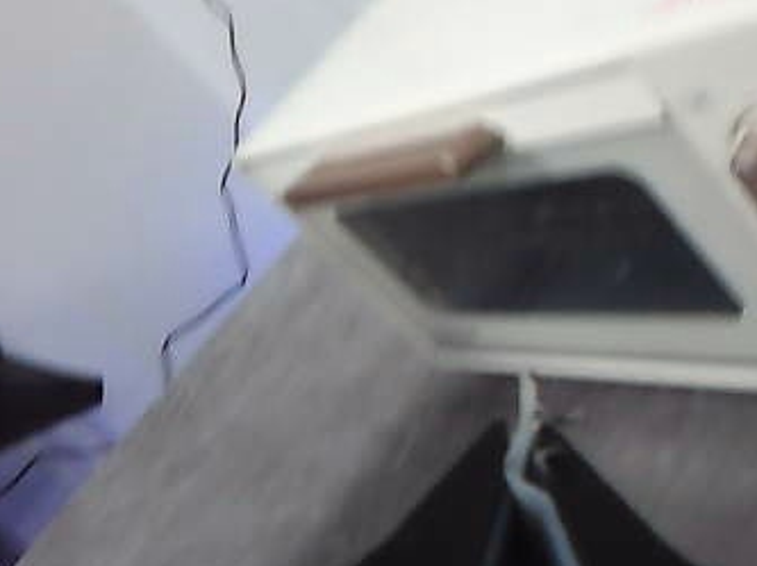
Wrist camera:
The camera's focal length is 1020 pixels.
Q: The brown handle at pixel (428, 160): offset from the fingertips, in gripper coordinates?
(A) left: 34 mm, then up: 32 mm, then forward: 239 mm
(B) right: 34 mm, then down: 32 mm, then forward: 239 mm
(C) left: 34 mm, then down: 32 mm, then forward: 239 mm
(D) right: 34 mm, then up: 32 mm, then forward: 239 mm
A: C
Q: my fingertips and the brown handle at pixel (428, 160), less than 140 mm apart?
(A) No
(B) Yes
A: A
